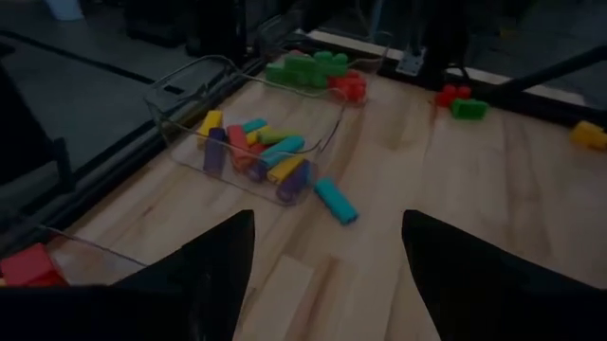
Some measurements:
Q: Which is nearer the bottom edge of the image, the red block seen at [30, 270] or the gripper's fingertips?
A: The red block seen at [30, 270].
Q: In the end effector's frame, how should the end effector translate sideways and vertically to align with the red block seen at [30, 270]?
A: Left: 246 mm, then down: 112 mm.
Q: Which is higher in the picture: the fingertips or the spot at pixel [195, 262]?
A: The fingertips.
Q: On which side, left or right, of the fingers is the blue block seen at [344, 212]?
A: Right.
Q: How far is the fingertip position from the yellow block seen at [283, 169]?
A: Around 344 mm.
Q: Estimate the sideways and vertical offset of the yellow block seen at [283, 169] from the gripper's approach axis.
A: Left: 44 mm, then down: 92 mm.
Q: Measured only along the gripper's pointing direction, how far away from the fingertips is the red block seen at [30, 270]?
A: Around 119 mm.
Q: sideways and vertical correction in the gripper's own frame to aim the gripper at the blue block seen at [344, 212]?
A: Right: 41 mm, then down: 133 mm.
